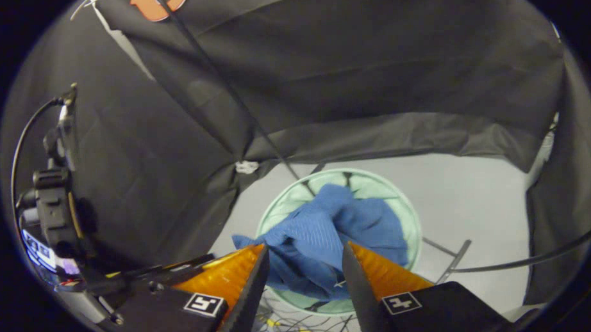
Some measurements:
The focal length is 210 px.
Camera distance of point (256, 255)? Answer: approx. 123 millimeters
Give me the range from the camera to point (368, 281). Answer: approx. 85 millimeters
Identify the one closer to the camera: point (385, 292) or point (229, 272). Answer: point (385, 292)
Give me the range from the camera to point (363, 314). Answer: approx. 73 millimeters
